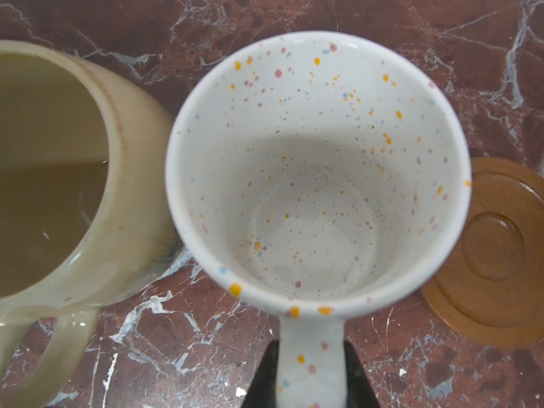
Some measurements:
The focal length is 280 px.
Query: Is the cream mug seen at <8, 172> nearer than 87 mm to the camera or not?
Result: no
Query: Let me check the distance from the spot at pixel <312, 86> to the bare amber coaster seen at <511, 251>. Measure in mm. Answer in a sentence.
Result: The vector from the spot at pixel <312, 86> to the bare amber coaster seen at <511, 251> has a length of 161 mm.
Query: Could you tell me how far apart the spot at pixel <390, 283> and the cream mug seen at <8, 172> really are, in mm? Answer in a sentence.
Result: Measured point to point, the spot at pixel <390, 283> and the cream mug seen at <8, 172> are 173 mm apart.
